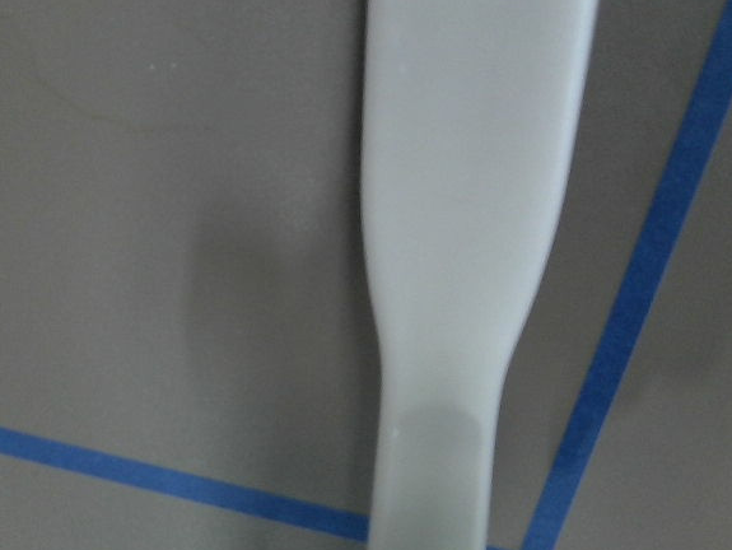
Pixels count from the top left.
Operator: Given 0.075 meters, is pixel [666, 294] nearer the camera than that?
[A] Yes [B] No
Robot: [B]
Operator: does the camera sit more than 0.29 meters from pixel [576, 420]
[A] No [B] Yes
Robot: [A]
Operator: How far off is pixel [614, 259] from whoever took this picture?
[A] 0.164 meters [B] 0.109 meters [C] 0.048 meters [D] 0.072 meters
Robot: [A]
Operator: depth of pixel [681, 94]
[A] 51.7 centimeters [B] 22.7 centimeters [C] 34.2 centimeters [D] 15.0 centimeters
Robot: [D]
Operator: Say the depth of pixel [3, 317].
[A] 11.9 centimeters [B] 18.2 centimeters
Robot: [B]
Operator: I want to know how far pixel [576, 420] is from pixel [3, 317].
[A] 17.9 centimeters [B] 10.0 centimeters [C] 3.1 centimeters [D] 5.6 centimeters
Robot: [A]
